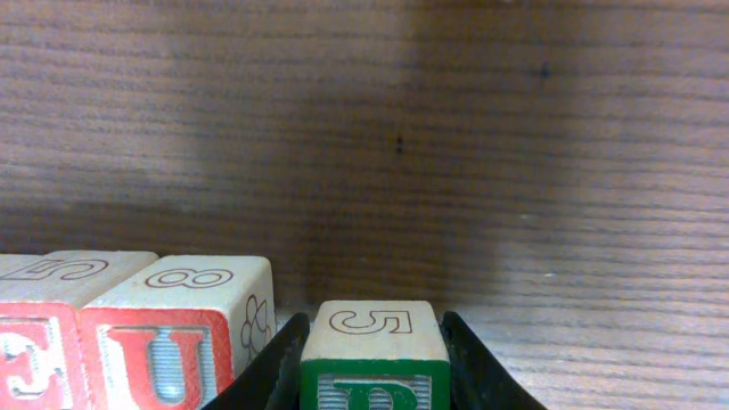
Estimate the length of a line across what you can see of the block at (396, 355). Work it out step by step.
Actual size ≈ 2.8 cm
Endpoints: (302, 355), (447, 355)
Size in pixels = 447 − 302 = 145 px
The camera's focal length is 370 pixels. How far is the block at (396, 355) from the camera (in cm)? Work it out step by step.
Distance = focal length × actual size ÷ size in pixels = 370 × 2.8 ÷ 145 = 7.1 cm
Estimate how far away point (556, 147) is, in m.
0.092
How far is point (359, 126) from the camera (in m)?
0.092
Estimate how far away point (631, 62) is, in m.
0.088
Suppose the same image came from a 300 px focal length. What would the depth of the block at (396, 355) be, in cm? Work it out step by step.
Distance = focal length × actual size ÷ size in pixels = 300 × 2.8 ÷ 145 = 5.8 cm
